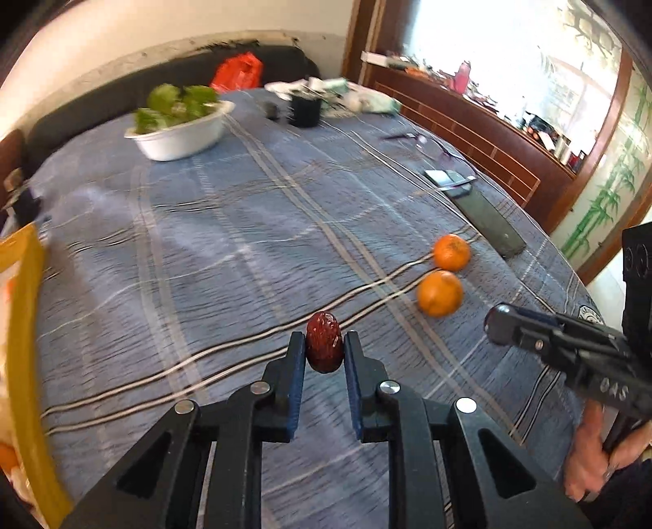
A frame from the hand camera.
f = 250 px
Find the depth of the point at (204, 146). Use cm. The distance between the lens and the point at (204, 146) is 27 cm.
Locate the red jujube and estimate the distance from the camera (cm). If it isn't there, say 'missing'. (323, 342), 11 cm
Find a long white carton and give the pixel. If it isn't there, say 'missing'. missing
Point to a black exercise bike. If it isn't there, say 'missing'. missing
